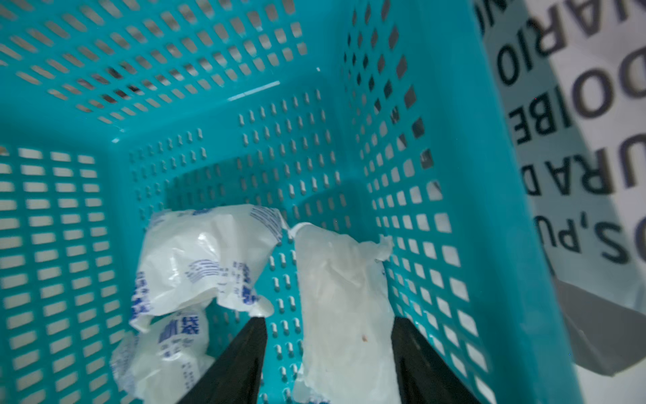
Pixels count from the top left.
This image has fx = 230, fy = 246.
Q: Give me the fingertip distance to the teal basket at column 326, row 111.
A: 0.13 m.
